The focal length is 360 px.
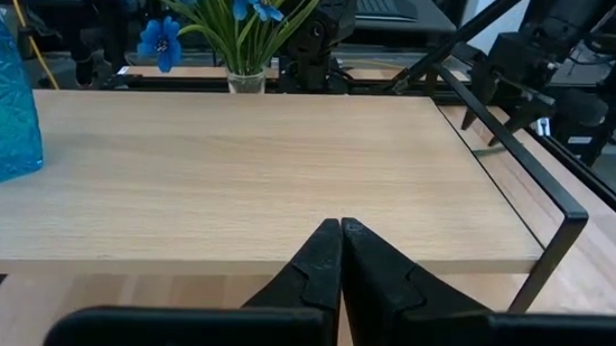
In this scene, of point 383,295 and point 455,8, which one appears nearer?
point 383,295

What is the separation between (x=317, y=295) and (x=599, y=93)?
888 mm

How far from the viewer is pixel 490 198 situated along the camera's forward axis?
231 mm

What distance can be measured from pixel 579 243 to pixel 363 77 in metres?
0.471

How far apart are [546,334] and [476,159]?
0.254 m

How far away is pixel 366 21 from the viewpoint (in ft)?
2.890

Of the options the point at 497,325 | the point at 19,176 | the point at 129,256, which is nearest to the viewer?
the point at 497,325

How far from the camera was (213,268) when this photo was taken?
18.1 centimetres

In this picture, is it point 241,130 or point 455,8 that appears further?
point 455,8

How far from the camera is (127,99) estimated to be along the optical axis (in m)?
0.315

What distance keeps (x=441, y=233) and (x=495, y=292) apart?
7.91 inches

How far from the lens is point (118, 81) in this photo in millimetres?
664

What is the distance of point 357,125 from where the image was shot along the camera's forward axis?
299 mm

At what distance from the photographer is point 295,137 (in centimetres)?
28.0

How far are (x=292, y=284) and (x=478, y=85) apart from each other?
19.22 inches

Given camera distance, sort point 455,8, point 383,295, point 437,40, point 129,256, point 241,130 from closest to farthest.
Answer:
point 383,295 → point 129,256 → point 241,130 → point 437,40 → point 455,8

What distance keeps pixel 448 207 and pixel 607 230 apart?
34.9 cm

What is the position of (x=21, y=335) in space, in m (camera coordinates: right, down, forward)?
(-0.236, 0.134, 0.286)

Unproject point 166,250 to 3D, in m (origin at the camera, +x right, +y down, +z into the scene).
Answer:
(-0.073, 0.040, 0.182)

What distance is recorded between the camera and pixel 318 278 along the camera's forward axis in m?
0.068

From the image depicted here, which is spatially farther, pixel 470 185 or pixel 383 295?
pixel 470 185

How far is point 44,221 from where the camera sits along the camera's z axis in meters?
0.193

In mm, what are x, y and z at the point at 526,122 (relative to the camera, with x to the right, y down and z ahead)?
(278, -64, 468)
